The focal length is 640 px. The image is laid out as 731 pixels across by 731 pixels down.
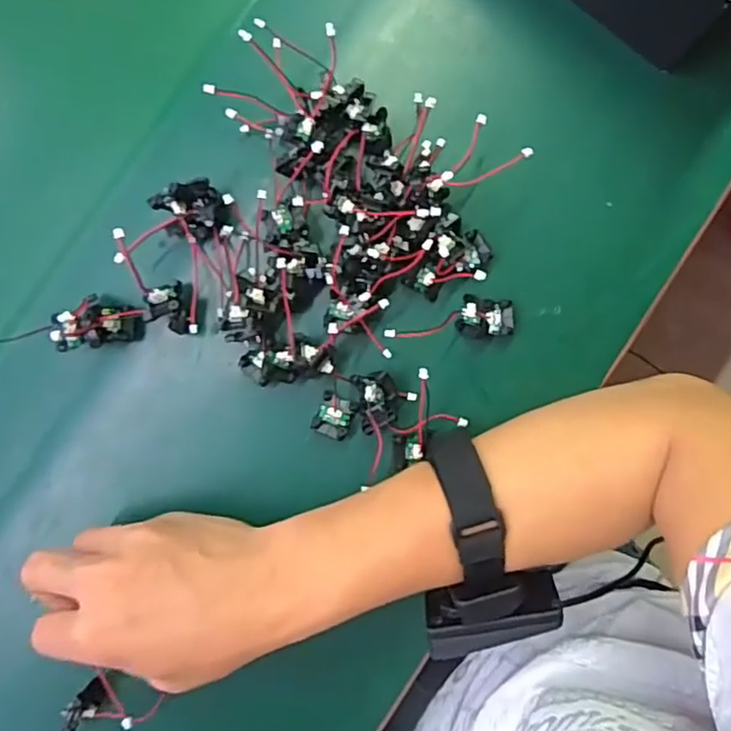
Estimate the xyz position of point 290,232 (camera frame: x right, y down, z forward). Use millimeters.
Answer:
(-37, -75, 356)

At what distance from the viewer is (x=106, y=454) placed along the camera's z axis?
405mm

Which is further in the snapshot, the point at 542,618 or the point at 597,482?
the point at 542,618

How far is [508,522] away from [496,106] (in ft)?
0.797

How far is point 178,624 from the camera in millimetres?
317

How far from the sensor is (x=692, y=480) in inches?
10.95

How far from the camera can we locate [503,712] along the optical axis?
16.24 inches

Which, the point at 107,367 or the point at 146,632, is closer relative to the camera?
the point at 146,632

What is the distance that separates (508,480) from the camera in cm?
31.4

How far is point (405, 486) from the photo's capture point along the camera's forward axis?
1.081 feet

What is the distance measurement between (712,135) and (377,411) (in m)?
0.261

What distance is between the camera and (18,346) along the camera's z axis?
1.295 feet

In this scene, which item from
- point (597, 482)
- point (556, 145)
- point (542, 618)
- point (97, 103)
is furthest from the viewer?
point (97, 103)

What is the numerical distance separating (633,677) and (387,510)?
195mm

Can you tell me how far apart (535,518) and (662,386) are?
0.310ft

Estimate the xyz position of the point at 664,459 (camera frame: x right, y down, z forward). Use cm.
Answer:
(14.5, 4.4, 29.2)

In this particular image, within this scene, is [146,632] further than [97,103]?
No

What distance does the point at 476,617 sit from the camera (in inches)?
12.93

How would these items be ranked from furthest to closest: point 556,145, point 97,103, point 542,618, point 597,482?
point 97,103
point 556,145
point 542,618
point 597,482

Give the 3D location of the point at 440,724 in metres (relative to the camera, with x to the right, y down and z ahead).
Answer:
(0.058, 0.247, 0.465)

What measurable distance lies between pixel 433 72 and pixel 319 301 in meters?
0.153

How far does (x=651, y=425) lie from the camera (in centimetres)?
29.9
